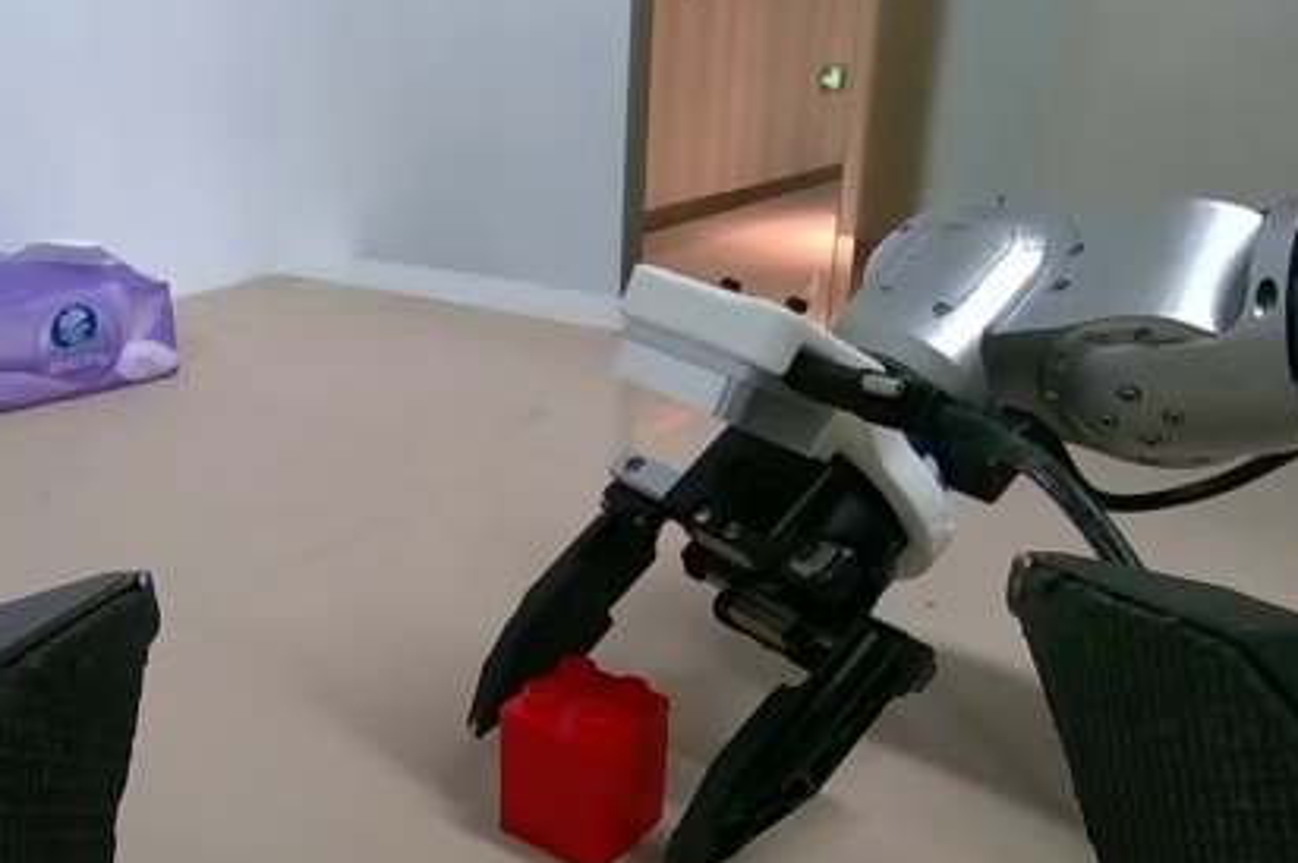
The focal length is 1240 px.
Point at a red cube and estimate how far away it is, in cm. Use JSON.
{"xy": [581, 732], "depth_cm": 29.3}
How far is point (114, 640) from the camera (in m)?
0.092
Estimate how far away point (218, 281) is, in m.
0.903
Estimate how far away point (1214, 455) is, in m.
0.298
